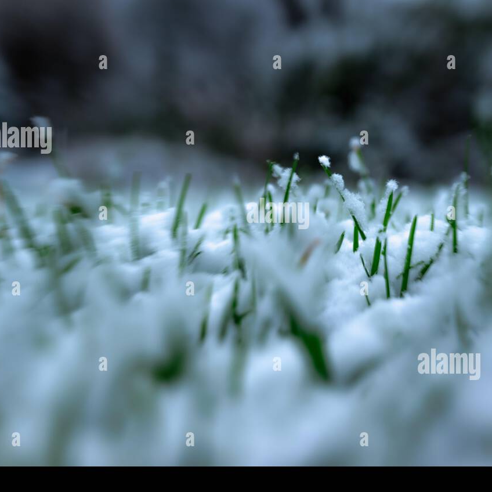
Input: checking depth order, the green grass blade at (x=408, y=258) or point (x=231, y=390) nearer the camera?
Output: Point (x=231, y=390)
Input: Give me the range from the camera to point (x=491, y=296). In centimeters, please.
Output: Approx. 19.4 centimeters
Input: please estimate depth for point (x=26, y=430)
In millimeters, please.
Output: Approx. 159 millimeters
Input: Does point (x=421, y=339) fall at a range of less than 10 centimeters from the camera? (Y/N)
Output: N
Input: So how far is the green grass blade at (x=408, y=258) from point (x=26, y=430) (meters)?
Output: Approx. 0.159 meters
